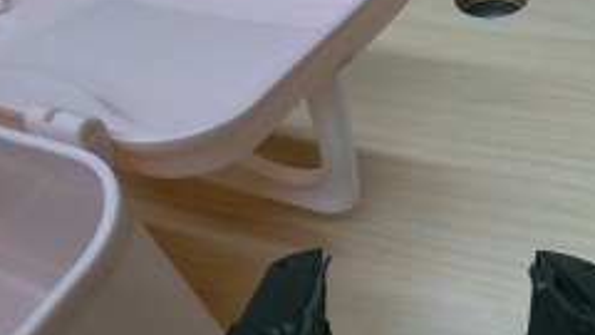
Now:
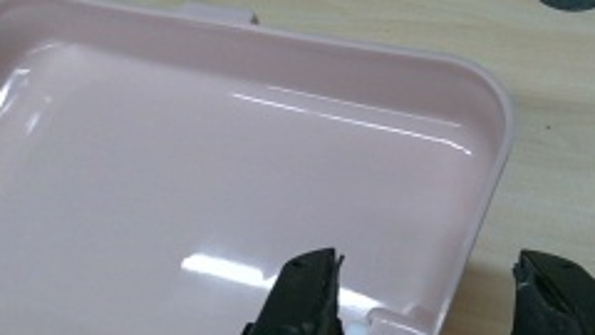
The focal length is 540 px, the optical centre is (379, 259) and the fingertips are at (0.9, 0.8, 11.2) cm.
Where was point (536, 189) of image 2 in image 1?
[449, 113]
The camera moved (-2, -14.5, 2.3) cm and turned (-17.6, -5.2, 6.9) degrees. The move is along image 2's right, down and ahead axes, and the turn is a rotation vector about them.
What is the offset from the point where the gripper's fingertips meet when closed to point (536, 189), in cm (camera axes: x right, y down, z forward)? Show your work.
Same point in image 1: (449, 113)
Lens distortion: small
Without the rotation = (449, 113) rotated by (17.6, 5.2, -6.9) degrees = (482, -105)
Parallax in y = -105 − 189 = -294 px
Pixels from centre = -105 − 259 = -364 px
Depth = (focal length × move down − pixels from centre × move ahead) / parallax = (540 × (-14.5) − (-364) × 2.3) / (-294) = (-7830 − (-837.2)) / (-294) = -6992.8 / (-294) = 23.8 cm
Right of the camera = (x − centre x) × depth / focal length = (536 − 379) × 23.8 / 540 = 6.9 cm
Down from the camera = (y − centre y) × depth / focal length = (189 − 259) × 23.8 / 540 = -3.1 cm
From the fingertips = (right, down, depth) − fingertips = (6.9, -3.1, 23.8) − (0.9, 0.8, 11.2) = (6.0, -3.9, 12.6) cm
Between the fingers? no
